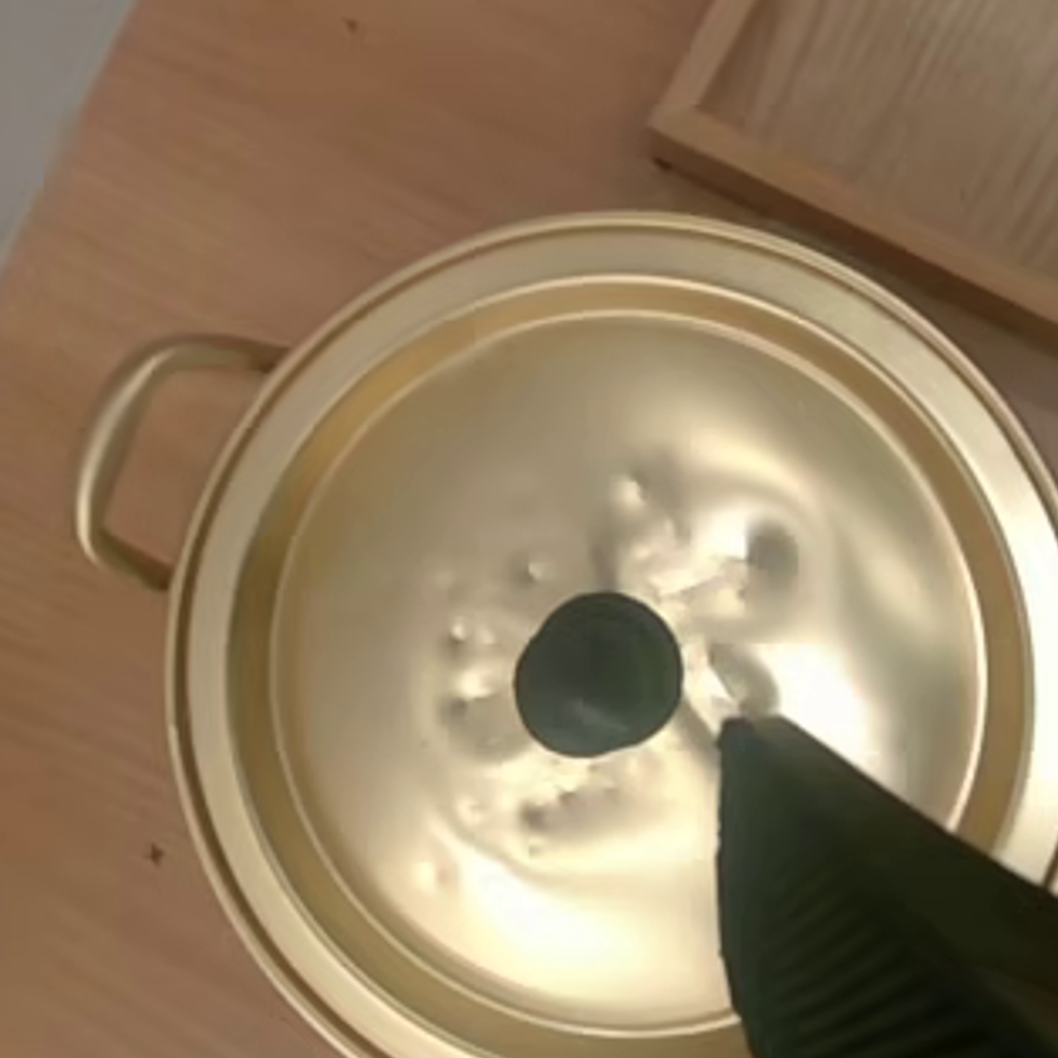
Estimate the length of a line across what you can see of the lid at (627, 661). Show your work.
Real span ≈ 17.2 cm
Edge pixels: (267, 965), (973, 370)
Span in the image = sqrt((973 - 267)^2 + (965 - 370)^2) = 923 px
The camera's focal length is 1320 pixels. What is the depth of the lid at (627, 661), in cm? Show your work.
Depth = focal length * real span / span in the image = 1320 * 17.2 / 923 = 24.6 cm
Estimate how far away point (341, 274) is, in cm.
33.3
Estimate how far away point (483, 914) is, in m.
0.245
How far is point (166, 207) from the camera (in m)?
0.345
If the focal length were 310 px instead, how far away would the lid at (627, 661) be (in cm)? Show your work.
Depth = focal length * real span / span in the image = 310 * 17.2 / 923 = 5.8 cm
